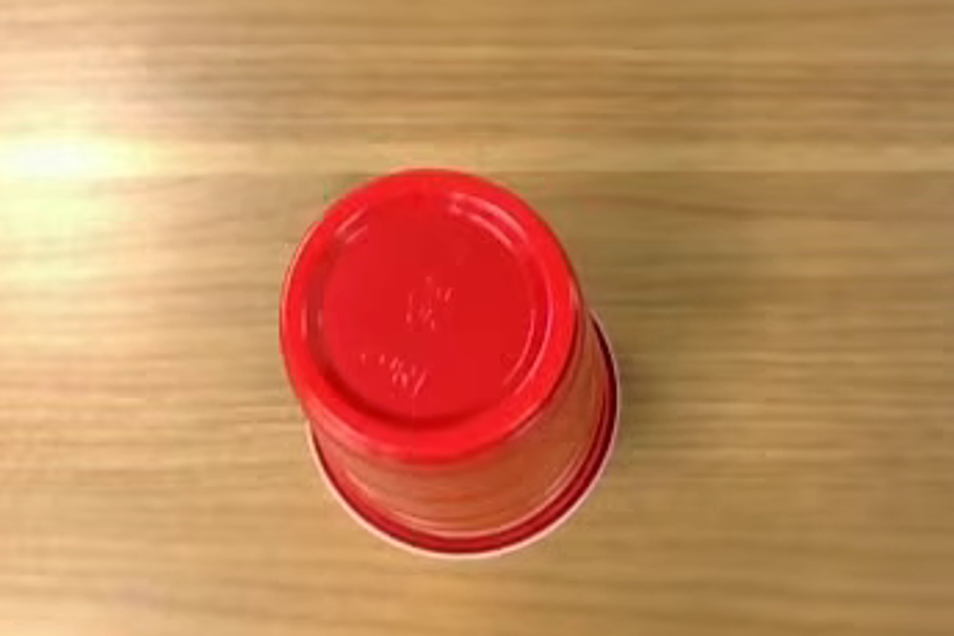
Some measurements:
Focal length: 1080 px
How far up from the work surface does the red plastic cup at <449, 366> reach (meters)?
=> 0.114
